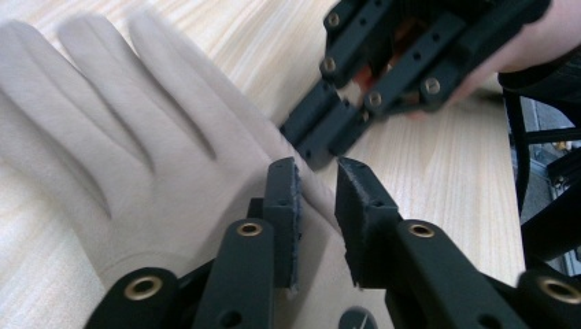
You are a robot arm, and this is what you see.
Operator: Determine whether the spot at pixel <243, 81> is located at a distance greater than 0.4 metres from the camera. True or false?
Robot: False
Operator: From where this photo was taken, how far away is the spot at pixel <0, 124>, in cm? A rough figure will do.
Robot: About 11 centimetres.
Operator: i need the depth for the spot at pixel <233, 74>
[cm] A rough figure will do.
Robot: Its depth is about 19 centimetres.
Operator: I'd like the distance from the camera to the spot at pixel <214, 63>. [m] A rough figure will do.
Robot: Its depth is about 0.20 metres.
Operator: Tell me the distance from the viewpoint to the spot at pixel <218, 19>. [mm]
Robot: I'd estimate 221 millimetres.
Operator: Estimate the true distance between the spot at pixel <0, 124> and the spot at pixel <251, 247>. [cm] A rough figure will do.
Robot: Roughly 12 centimetres.
